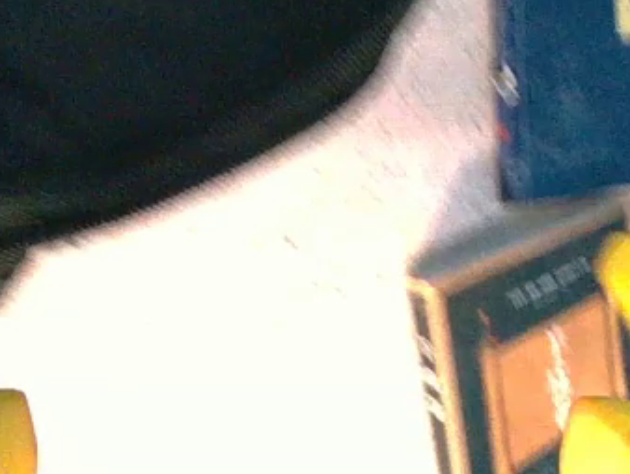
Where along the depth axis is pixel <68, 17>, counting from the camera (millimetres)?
178
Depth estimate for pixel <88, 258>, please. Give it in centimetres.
22.7
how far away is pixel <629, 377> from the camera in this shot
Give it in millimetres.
399
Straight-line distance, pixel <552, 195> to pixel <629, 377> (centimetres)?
11.9
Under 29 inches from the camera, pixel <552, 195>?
Yes
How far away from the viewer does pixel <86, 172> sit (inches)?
6.7
